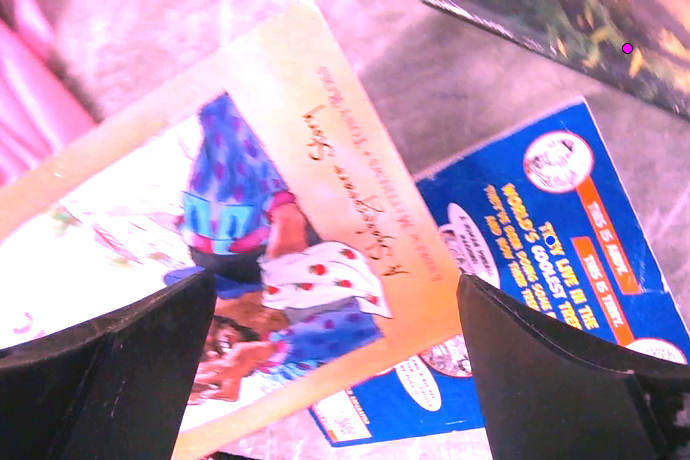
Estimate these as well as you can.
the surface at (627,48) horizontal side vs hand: Right
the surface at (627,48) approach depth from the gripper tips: 2.6 inches
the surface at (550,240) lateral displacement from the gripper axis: Right 3.4 inches
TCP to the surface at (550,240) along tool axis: 0.9 inches
